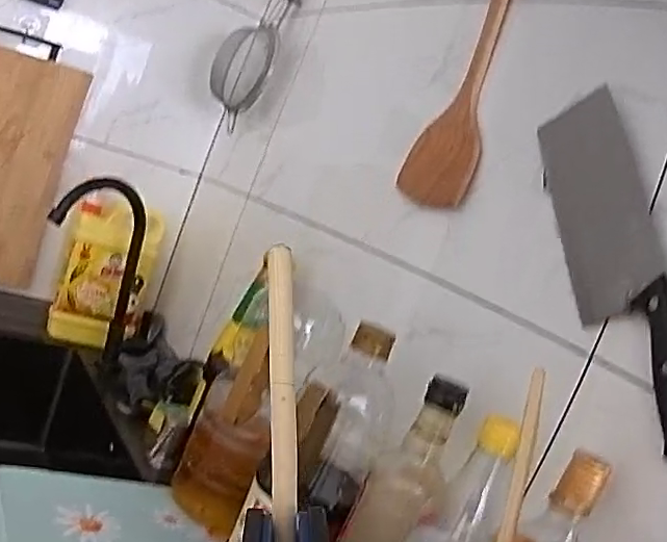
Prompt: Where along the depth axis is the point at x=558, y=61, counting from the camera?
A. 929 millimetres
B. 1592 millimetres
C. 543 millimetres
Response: C

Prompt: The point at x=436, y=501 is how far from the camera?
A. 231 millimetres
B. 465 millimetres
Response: B

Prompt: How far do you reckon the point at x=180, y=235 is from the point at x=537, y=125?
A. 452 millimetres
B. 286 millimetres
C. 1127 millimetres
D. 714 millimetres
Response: D

